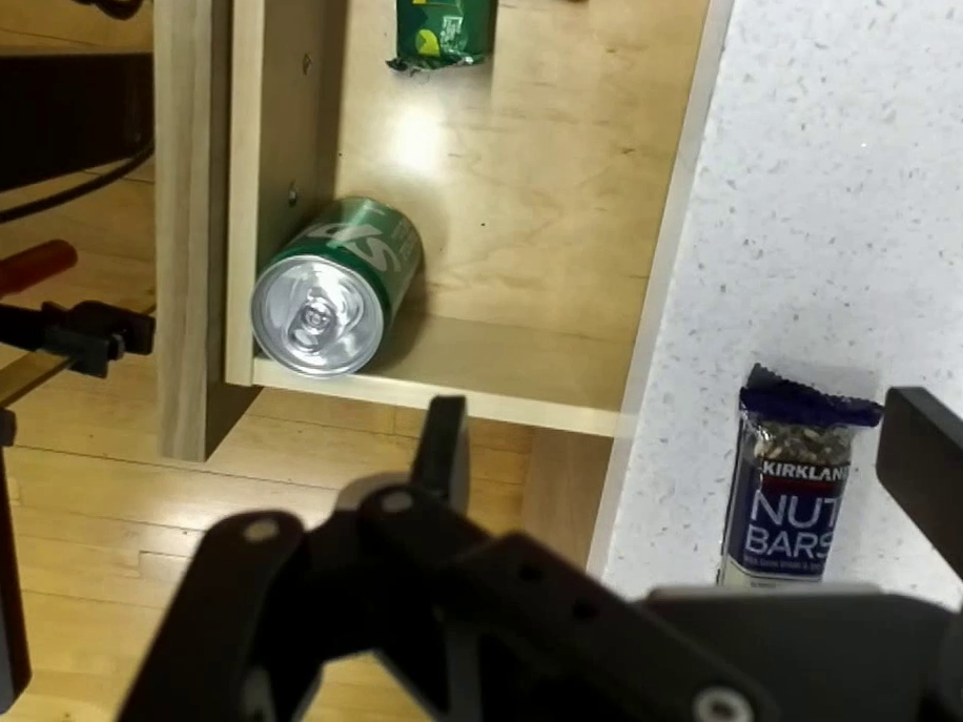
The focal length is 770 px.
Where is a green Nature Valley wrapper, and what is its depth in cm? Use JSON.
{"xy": [460, 8], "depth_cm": 33.3}
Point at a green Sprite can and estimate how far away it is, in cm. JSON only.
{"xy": [334, 284], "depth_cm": 30.5}
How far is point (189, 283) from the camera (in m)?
0.30
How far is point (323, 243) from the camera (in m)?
0.31
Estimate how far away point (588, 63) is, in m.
0.37
